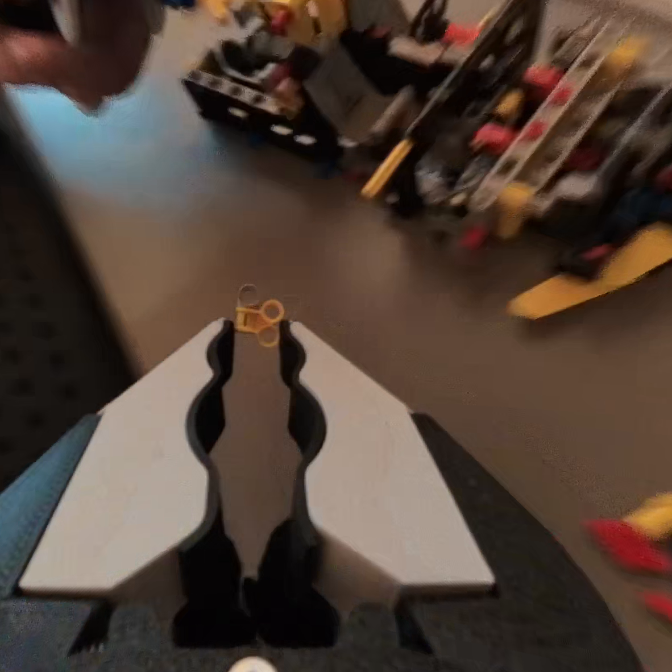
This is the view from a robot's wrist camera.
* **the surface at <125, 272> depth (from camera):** 245 mm
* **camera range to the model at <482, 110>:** 194 mm
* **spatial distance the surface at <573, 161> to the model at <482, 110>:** 39 mm
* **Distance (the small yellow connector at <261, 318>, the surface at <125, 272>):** 140 mm
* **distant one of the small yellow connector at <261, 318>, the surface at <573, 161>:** the surface at <573, 161>
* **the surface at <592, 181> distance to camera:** 171 mm
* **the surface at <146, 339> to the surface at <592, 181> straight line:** 196 mm
